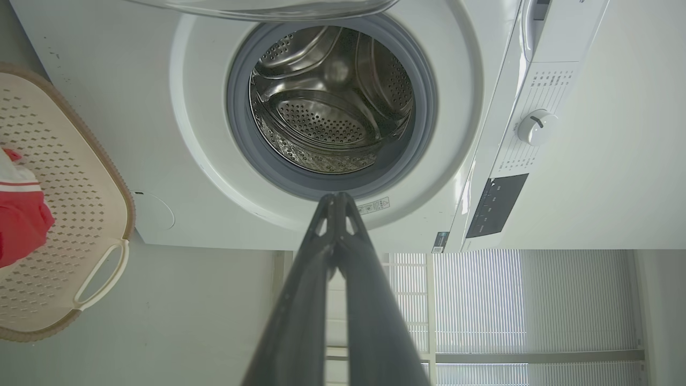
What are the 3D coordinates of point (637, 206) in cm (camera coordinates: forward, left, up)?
(56.6, -67.4, -5.0)

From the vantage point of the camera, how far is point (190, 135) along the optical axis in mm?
461

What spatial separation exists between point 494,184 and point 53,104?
697 millimetres

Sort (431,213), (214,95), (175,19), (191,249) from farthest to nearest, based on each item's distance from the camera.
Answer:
(191,249) > (431,213) > (214,95) > (175,19)

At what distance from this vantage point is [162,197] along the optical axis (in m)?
0.536

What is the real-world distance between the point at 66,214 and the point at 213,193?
23.1cm

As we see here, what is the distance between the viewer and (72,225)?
1.372ft

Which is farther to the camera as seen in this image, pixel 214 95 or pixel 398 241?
pixel 398 241

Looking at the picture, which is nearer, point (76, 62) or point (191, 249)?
point (76, 62)

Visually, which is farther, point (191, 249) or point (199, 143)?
point (191, 249)

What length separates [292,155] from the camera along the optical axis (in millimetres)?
545

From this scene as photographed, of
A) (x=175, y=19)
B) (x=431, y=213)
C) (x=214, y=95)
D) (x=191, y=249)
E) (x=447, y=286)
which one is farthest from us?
(x=447, y=286)

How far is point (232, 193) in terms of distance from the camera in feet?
1.743

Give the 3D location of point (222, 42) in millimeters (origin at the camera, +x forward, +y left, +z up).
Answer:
(385, 175, 211)

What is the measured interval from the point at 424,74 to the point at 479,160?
18.3 centimetres

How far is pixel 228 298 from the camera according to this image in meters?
1.124

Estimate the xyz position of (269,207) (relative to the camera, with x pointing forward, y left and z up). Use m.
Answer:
(0.559, 0.151, -0.048)

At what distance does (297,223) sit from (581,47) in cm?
57.0

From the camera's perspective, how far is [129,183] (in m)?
0.518

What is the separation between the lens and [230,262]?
114.2 cm

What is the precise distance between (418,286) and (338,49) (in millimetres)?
1796

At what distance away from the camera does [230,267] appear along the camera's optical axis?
1142mm

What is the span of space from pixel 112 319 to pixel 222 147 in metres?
0.479
